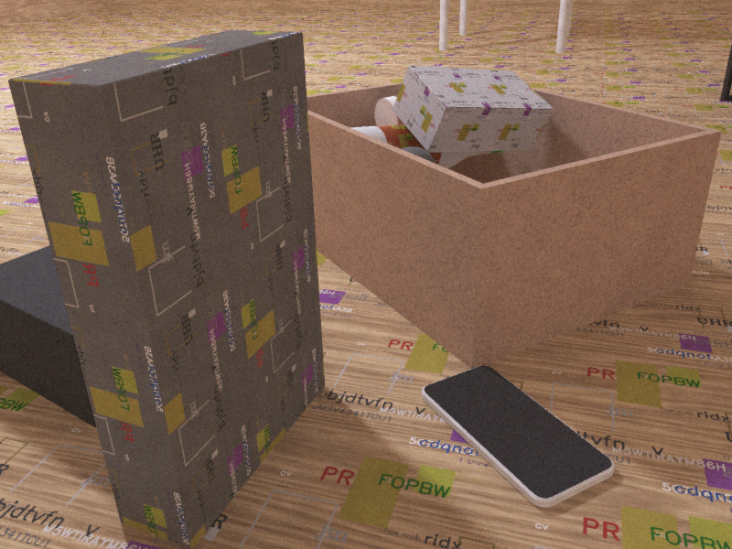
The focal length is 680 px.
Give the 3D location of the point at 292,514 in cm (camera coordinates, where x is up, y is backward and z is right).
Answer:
(-16.3, -46.0, -5.0)

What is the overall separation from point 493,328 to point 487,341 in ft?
0.042

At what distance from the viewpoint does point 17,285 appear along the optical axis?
1.915ft

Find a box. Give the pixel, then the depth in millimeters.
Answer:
(470,109), 741 millimeters

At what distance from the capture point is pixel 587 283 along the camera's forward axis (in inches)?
25.51

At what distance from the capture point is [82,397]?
1.767 feet

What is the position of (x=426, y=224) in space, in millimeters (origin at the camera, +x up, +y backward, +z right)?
(45, -614, 55)

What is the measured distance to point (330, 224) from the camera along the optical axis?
793mm

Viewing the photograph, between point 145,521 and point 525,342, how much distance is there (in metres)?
0.363

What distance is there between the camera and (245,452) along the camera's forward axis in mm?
480

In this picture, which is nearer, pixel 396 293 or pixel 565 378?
pixel 565 378

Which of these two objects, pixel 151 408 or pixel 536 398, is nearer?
pixel 151 408

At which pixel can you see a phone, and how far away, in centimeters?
[518,435], 51.4 centimeters

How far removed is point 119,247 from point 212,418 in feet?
0.464

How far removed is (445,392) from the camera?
1.852 feet

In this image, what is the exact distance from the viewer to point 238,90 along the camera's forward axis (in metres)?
0.403

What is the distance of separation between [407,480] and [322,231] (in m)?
0.396

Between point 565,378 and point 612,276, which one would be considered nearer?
point 565,378

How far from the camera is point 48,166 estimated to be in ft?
1.116
